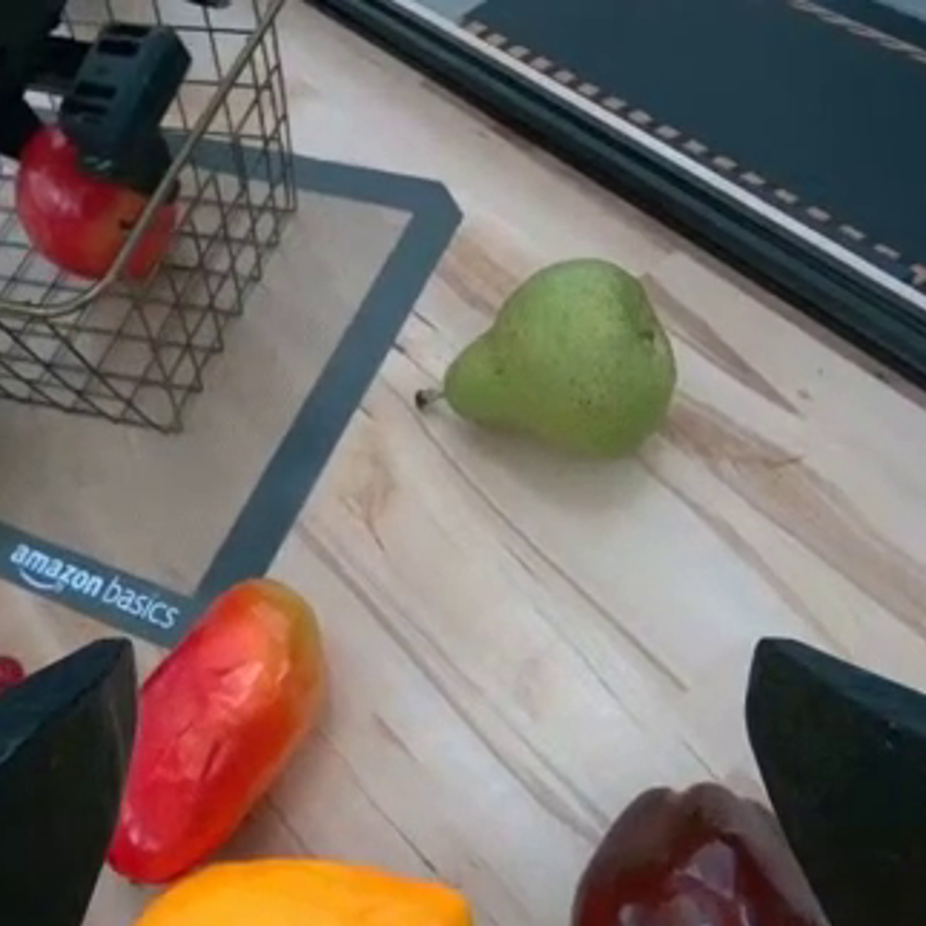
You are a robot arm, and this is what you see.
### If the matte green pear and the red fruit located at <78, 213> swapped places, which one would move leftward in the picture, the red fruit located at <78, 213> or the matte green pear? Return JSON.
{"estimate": "the matte green pear"}

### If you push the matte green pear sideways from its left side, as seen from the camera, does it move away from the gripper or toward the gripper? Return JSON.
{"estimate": "away from the gripper"}

